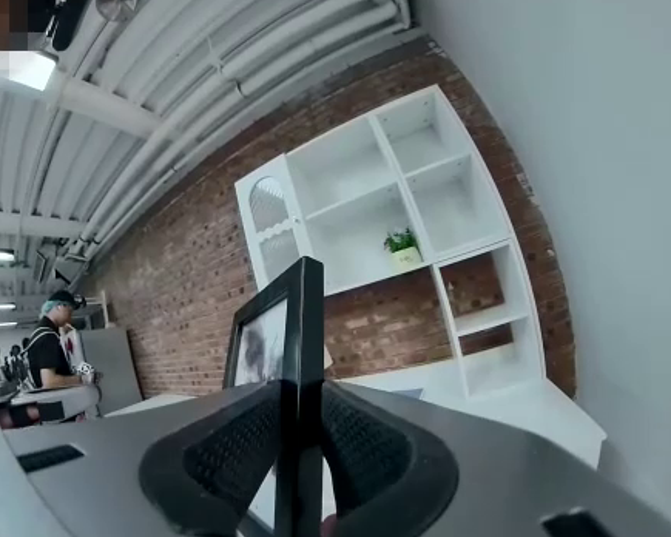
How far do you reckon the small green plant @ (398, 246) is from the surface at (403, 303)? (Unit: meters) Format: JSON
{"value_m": 0.30}
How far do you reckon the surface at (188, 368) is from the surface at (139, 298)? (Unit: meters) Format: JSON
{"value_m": 0.96}
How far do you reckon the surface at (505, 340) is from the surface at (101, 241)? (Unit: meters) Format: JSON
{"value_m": 3.58}
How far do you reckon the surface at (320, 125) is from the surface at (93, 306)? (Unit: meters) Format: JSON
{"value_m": 3.32}
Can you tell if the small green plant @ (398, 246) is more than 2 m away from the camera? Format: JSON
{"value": false}
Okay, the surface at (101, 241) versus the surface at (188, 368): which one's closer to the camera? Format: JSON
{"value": "surface at (188, 368)"}
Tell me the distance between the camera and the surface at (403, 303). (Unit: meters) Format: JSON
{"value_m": 1.11}
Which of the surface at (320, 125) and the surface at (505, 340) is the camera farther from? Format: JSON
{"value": "surface at (320, 125)"}
